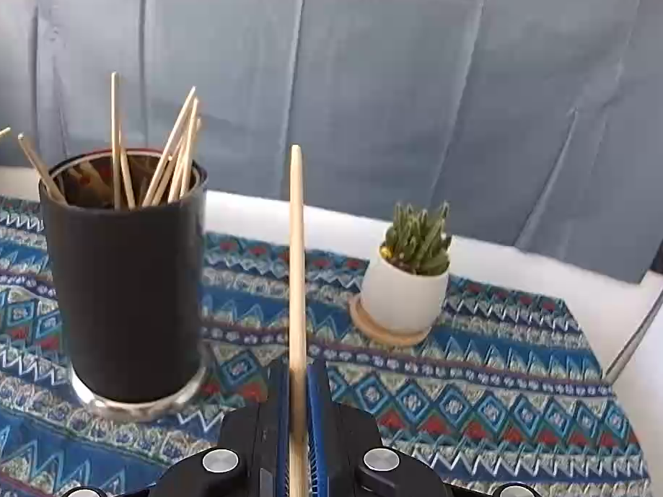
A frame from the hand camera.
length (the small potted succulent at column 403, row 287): 11.3 cm.
